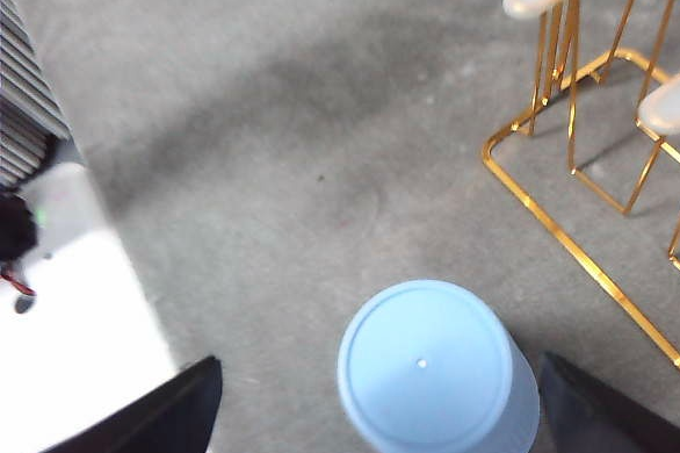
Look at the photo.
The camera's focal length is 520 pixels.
Prompt: How far to go forward till I'm level with the white strip at (71, 351)?
Response: 218 mm

Prompt: Determine how far the end effector tips are from the top cup at (424, 369).
Response: 89 mm

Prompt: On which side, left or right, of the fingers is the white strip at (71, 351)?
Response: Left

